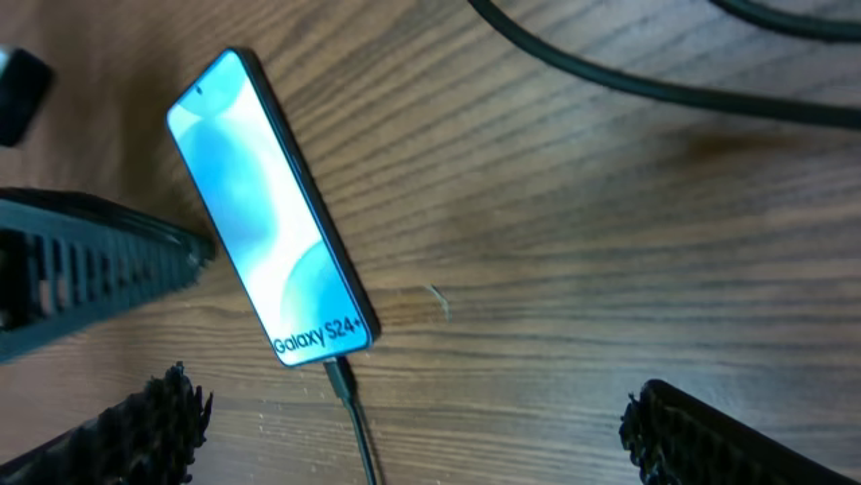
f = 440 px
distance gripper fingertips→the phone at [229, 128] in millimeters? Roughly is fine. Answer: 182 millimetres.
